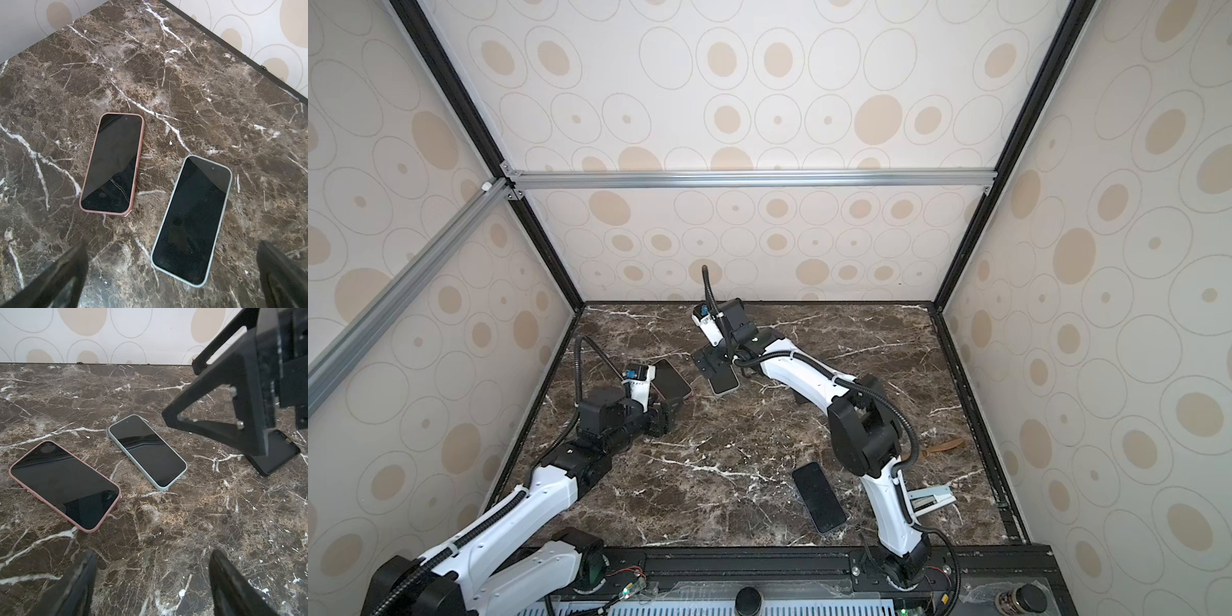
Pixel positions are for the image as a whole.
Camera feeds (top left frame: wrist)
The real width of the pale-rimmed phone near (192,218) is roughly 7 cm.
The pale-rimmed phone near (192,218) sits 23 cm from the camera.
